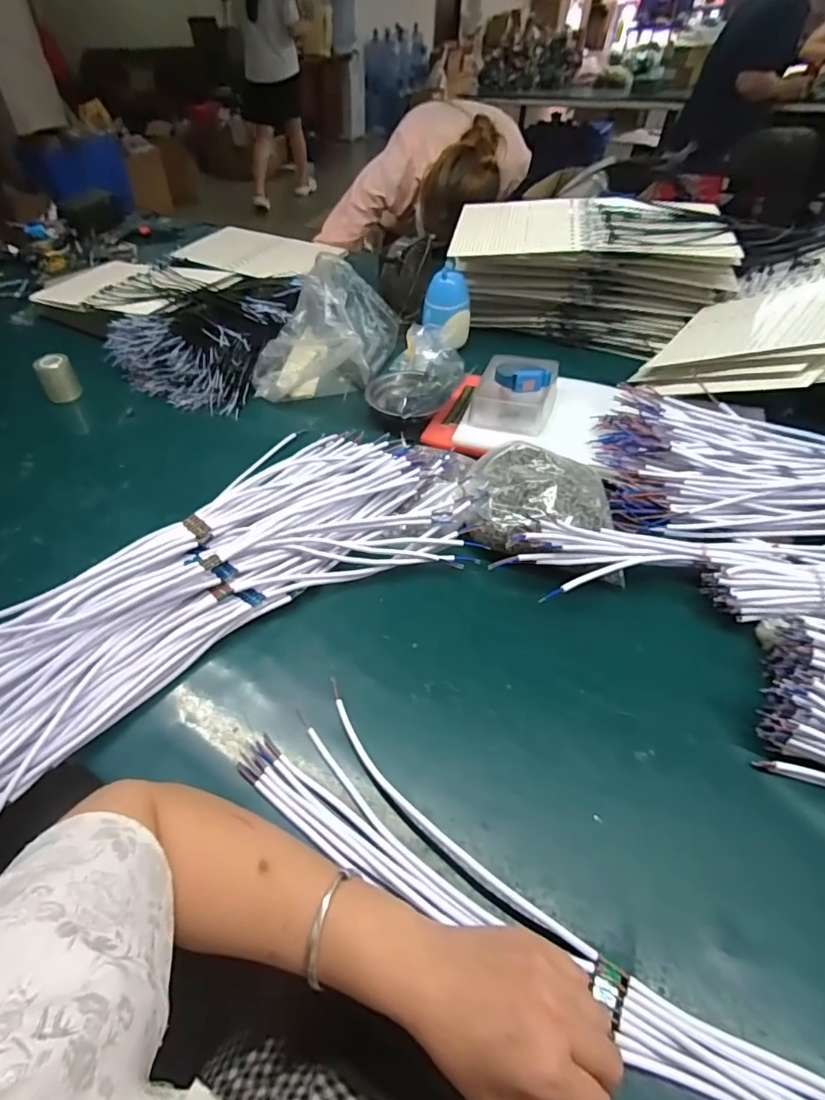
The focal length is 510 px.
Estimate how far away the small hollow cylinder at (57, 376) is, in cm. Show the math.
Edges: (47, 354), (69, 404)
Physical span: about 9.6 cm
Span in the image = sqrt((69 - 47)^2 + (404 - 354)^2) = 55 px
Distance from the camera = focal length * physical span / span in the image = 510 * 9.6 / 55 = 89.0 cm
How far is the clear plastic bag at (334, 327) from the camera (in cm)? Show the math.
Edges: (344, 256), (264, 399)
Physical span: about 28.7 cm
Span in the image = sqrt((344 - 264)^2 + (399 - 256)^2) = 164 px
Distance from the camera = focal length * physical span / span in the image = 510 * 28.7 / 164 = 89.2 cm
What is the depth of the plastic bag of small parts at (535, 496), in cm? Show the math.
Edges: (467, 519), (612, 519)
Physical span: about 16.6 cm
Span in the image = 612 - 467 = 145 px
Distance from the camera = focal length * physical span / span in the image = 510 * 16.6 / 145 = 58.4 cm
